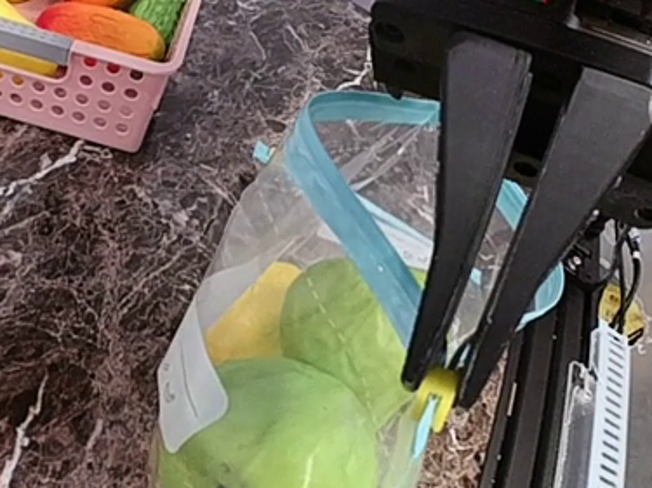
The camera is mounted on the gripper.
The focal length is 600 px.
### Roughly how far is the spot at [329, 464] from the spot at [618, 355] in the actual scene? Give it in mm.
I get 400 millimeters.

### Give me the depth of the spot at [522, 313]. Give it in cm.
Looks like 11.9 centimeters.

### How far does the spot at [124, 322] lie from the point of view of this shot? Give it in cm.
About 31.3 centimeters from the camera.

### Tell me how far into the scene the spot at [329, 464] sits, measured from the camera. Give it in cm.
I'd estimate 16.9 centimeters.

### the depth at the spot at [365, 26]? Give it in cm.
Maybe 64.5 centimeters.

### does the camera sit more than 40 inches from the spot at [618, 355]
no

